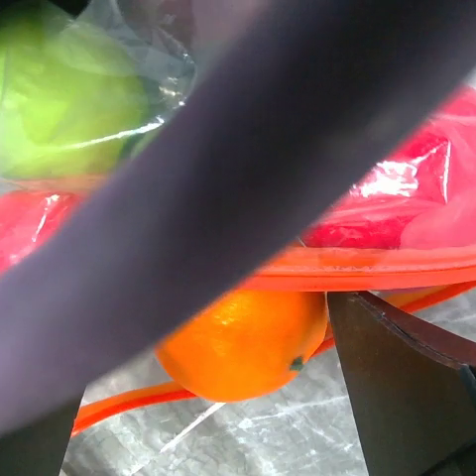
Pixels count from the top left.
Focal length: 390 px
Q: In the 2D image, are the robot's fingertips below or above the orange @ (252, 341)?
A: above
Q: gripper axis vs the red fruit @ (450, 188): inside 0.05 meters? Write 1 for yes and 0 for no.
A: 0
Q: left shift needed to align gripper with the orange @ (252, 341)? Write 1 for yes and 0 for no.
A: 0
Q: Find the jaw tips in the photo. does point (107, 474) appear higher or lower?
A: lower
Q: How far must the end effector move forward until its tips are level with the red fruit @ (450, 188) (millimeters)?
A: 19
